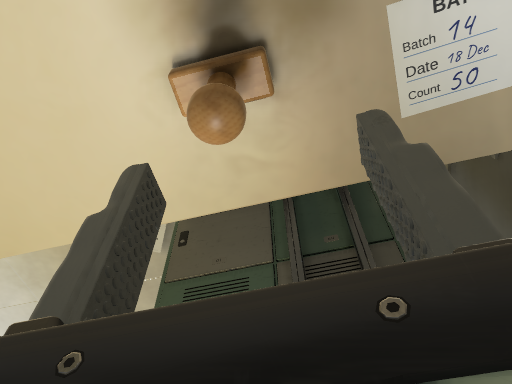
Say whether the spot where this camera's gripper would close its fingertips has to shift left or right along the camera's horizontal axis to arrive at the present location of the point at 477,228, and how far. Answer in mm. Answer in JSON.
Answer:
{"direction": "right", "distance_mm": 46}

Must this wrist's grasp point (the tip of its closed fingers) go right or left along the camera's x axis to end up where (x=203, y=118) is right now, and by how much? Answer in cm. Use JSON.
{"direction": "left", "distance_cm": 2.6}

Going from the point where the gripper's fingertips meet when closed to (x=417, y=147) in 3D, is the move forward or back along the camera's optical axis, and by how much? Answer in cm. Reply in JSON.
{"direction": "back", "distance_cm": 3.9}

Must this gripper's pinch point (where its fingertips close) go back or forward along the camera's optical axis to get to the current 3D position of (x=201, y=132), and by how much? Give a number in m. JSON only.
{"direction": "forward", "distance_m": 0.055}

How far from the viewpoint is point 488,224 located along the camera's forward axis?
84mm

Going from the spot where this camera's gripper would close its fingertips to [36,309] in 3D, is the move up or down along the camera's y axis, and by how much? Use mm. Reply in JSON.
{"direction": "down", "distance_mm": 40}

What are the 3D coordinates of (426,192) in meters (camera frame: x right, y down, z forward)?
(0.040, 0.000, 0.096)

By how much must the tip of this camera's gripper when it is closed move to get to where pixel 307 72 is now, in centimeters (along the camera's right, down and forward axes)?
(3.4, -6.6, 11.2)

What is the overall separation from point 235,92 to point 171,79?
0.198 ft

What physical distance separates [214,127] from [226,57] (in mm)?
67

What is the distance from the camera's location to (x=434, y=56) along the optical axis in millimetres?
260

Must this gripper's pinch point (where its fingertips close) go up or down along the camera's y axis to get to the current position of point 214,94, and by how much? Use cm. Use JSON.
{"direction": "up", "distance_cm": 3.7}

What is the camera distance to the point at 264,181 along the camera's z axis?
0.311 m

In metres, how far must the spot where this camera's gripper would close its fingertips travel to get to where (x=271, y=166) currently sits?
0.152

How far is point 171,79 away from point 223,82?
3.6cm

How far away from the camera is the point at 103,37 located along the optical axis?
0.251 metres

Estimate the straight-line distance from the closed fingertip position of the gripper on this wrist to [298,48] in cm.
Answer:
13.3

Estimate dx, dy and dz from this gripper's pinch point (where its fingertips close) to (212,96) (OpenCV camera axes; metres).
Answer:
(-0.021, -0.036, 0.048)

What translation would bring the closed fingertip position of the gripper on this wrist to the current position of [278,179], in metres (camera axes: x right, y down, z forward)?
(0.018, 0.002, 0.158)

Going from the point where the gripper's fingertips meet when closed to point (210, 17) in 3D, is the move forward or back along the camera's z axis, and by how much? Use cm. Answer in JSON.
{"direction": "forward", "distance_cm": 9.3}
